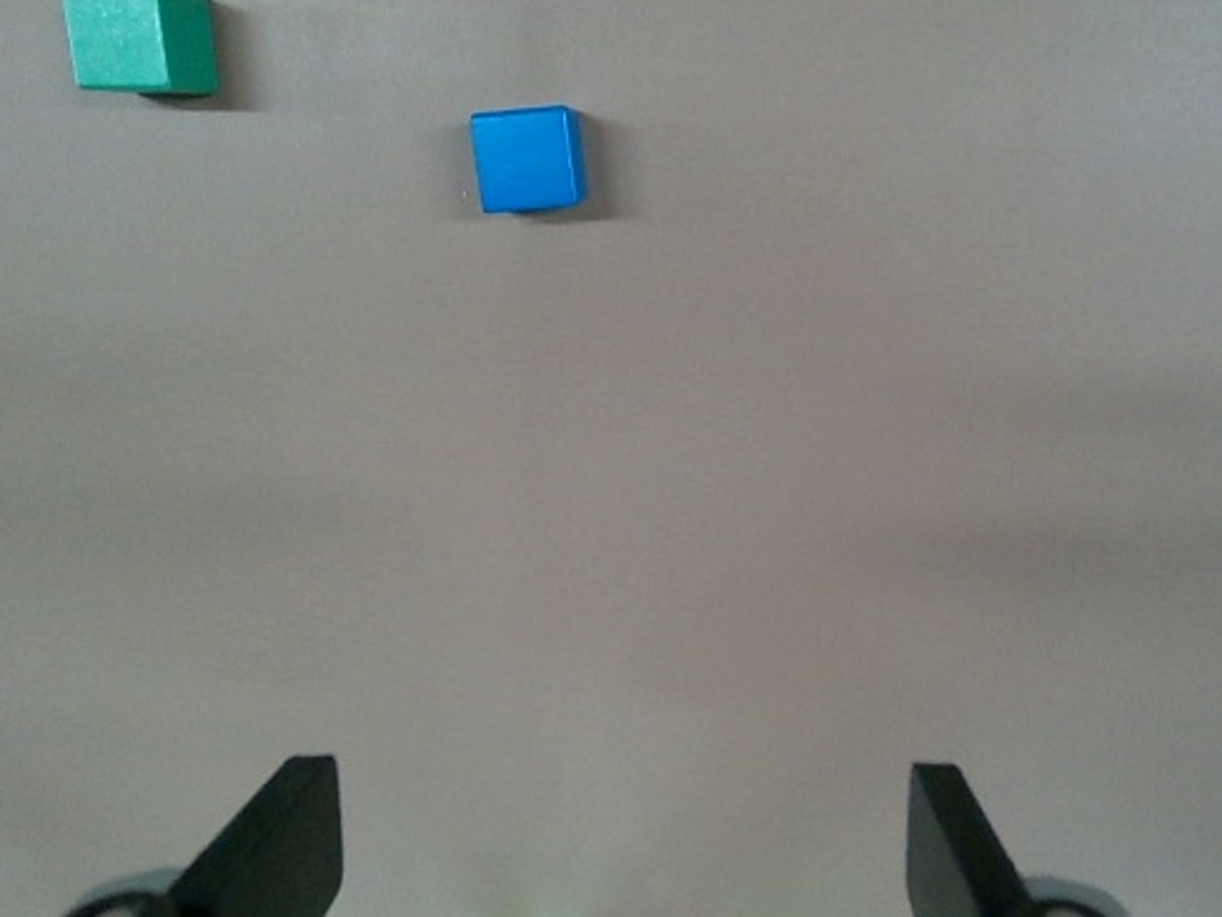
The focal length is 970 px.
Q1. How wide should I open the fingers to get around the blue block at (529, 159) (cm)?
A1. 5.5 centimeters

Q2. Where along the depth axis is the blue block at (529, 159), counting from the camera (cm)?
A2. 48.5 centimeters

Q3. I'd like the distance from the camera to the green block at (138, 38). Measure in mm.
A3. 473 millimeters

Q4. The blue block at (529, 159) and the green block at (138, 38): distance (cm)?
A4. 20.0 centimeters

